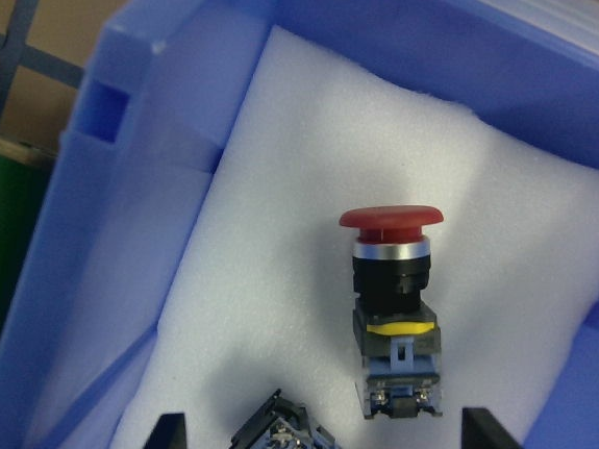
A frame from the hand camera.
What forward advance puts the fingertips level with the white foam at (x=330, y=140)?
Estimated 57 mm.
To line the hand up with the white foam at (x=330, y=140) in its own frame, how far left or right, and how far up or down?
Move 7 mm to the right and 98 mm up.
